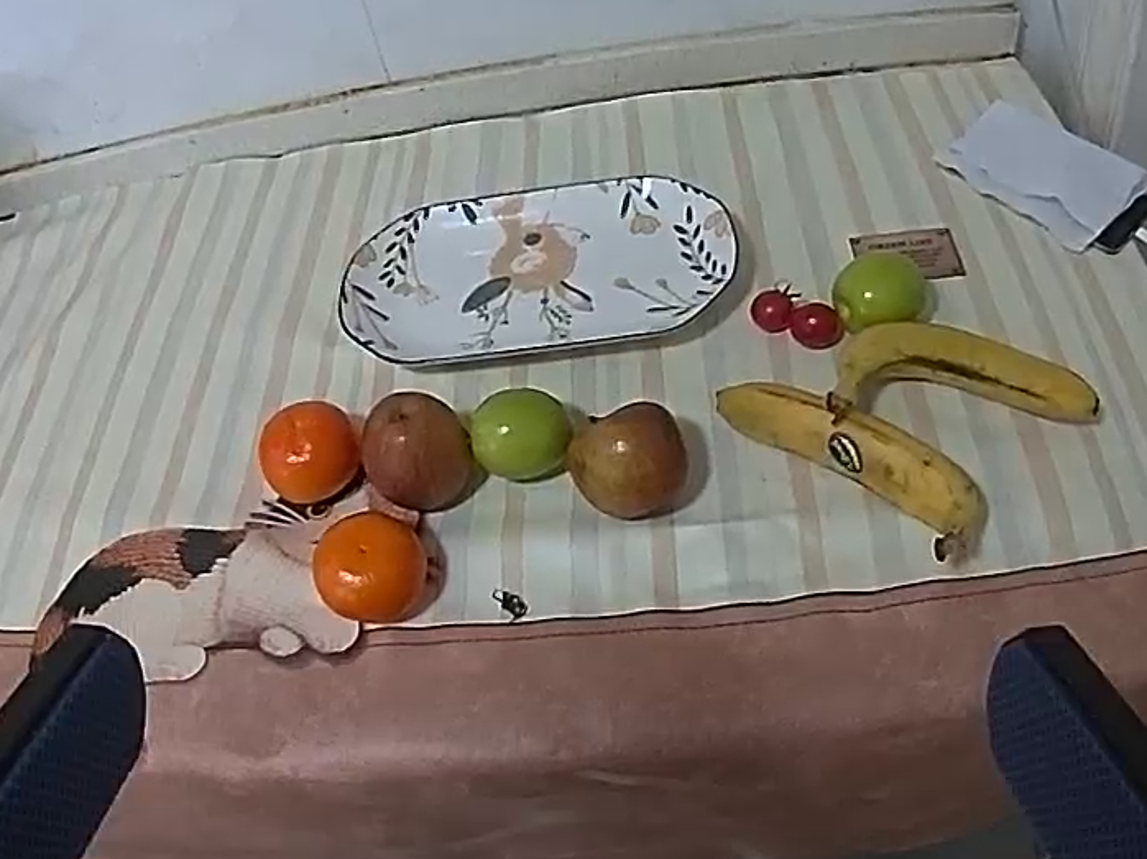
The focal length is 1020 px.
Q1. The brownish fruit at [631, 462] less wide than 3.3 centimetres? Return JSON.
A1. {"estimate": false}

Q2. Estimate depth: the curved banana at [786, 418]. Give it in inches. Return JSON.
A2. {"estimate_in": 22.8}

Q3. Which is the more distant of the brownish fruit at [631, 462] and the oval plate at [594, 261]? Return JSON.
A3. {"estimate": "oval plate"}

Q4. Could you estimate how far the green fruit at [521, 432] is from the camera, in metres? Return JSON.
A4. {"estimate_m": 0.579}

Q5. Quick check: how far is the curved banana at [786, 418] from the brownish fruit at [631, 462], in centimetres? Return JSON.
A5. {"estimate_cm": 10.0}

